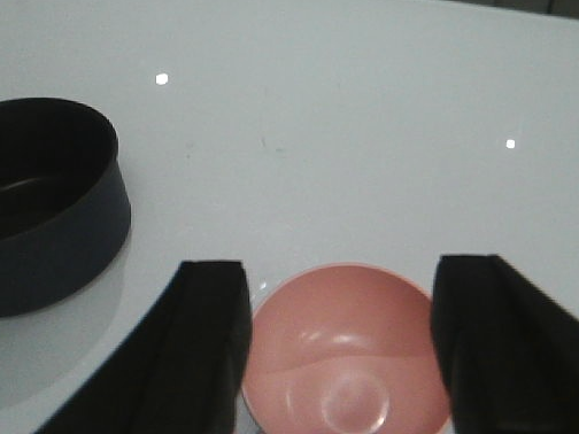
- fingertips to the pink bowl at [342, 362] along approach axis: 8.4 inches
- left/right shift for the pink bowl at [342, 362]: right by 0.2 inches
